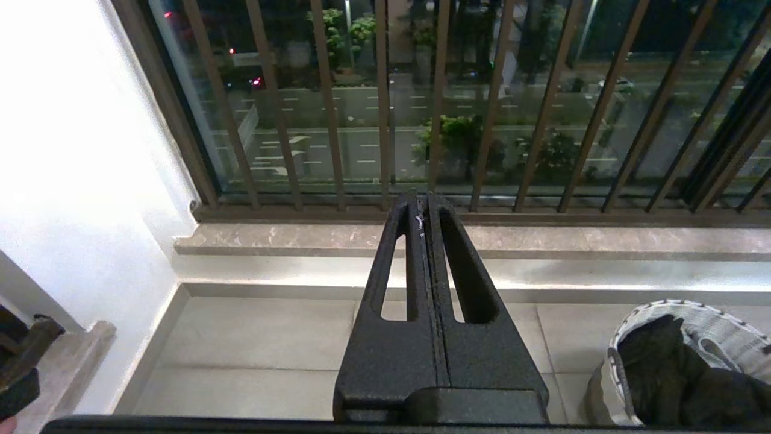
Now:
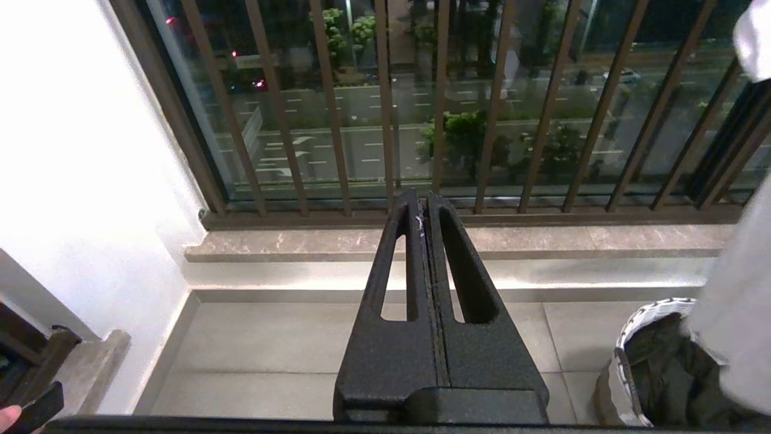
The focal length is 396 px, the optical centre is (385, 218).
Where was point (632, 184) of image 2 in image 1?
[627, 186]
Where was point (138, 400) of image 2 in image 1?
[122, 394]
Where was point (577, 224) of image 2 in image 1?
[572, 225]
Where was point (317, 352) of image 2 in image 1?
[307, 348]
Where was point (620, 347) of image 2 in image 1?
[614, 347]
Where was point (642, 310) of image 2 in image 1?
[636, 311]
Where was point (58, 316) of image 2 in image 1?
[41, 305]
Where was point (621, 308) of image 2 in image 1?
[614, 310]
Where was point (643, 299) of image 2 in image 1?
[636, 302]
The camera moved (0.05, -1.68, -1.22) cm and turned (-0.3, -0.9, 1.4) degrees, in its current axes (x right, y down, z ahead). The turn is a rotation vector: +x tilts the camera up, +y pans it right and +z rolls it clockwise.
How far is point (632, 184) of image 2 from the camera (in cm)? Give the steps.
Match in image 1: (627, 186)
Lens distortion: small
Corrected for the turn = (627, 186) rotated by (0.3, 0.9, -1.4) degrees = (635, 178)
Shift in y = 178 − 184 = -6 px, too small to triangulate
Depth by eye ≈ 106.6 cm
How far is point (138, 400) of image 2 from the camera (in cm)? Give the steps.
Match in image 1: (122, 394)
Lens distortion: small
Corrected for the turn = (122, 394) rotated by (0.3, 0.9, -1.4) degrees = (136, 396)
Shift in y = 396 − 400 = -4 px, too small to triangulate
Depth by eye ≈ 104.6 cm
